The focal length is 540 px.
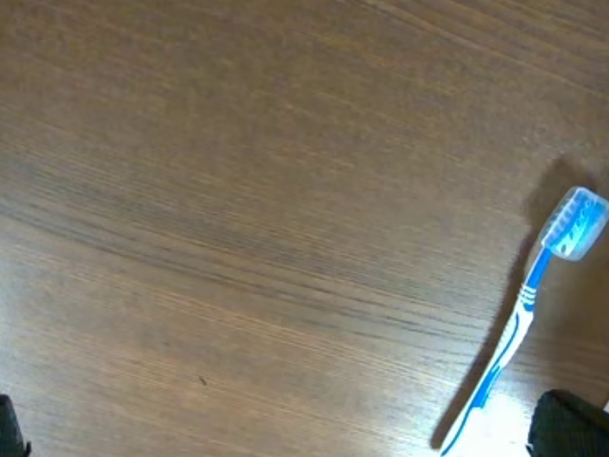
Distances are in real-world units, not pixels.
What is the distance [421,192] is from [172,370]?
0.180 meters

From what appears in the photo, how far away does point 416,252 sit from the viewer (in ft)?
0.989

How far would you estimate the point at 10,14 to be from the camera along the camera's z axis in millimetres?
259

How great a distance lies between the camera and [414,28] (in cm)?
26.5

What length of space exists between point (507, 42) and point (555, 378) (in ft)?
0.652

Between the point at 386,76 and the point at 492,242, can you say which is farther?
the point at 492,242

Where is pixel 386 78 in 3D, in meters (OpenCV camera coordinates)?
(0.041, -0.075, 0.272)

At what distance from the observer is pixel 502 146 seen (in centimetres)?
28.4

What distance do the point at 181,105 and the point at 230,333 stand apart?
0.133 meters

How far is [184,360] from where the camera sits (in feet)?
1.052

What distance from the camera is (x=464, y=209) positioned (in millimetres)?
294

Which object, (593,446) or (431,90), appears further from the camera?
(431,90)

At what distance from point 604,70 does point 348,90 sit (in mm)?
128

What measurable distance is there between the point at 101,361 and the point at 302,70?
207mm

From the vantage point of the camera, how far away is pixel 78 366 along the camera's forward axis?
32.1cm

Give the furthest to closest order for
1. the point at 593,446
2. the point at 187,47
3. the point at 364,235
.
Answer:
the point at 364,235 > the point at 187,47 > the point at 593,446

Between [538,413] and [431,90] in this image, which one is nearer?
[538,413]

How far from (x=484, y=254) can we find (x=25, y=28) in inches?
10.52

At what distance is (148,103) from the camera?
0.898 feet

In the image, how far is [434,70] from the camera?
27.1 cm

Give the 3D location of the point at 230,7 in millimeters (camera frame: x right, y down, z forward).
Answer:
(-36, -107, 260)

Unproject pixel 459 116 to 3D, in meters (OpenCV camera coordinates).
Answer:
(0.079, -0.057, 0.279)

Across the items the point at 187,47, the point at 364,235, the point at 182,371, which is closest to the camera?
the point at 187,47
